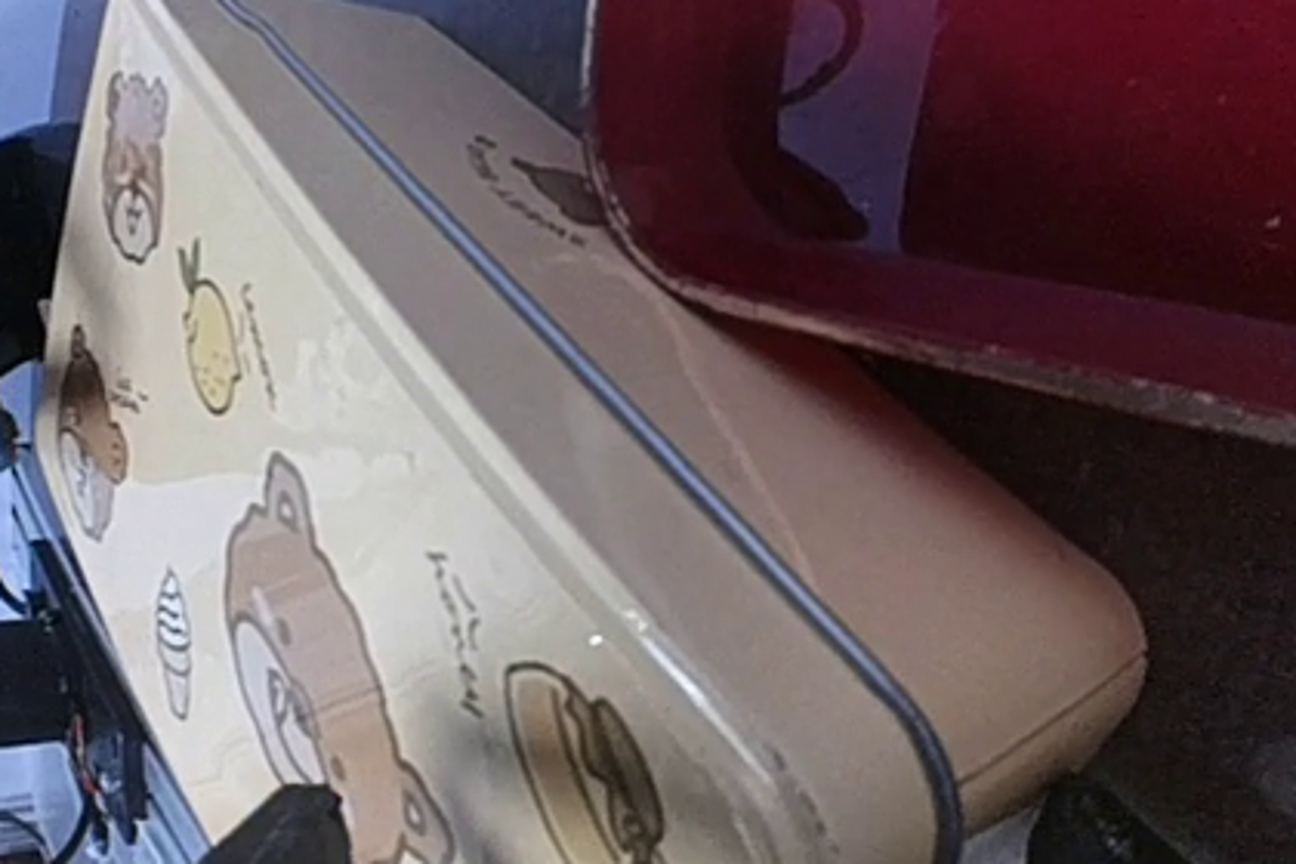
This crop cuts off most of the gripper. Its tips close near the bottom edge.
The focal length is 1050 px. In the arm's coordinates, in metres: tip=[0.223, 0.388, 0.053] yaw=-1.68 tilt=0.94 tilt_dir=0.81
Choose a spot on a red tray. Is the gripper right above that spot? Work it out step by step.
Red tray: pixel (1201, 87)
Going straight down, the gripper lands at: (683, 844)
Error right in the picture ≈ 0.039 m
Error up in the picture ≈ 0.074 m
Picture right, in the arm's axes = (cos(yaw), sin(yaw)) = (cos(-1.68), sin(-1.68)) = (-0.109, -0.994)
Picture up, in the arm's axes = (-sin(yaw), cos(yaw)) = (0.994, -0.109)
Move = error right × picture right + error up × picture up = 0.039 × (-0.109, -0.994) + 0.074 × (0.994, -0.109) = (0.069, -0.047) m
Target = tip + move = (0.223, 0.388) + (0.069, -0.047) = (0.292, 0.341) m
Length of the move = √(0.069² + (-0.047)²) = 0.083 m
Lined up (within 0.02 m)? 0.083 ≥ 0.02, so no
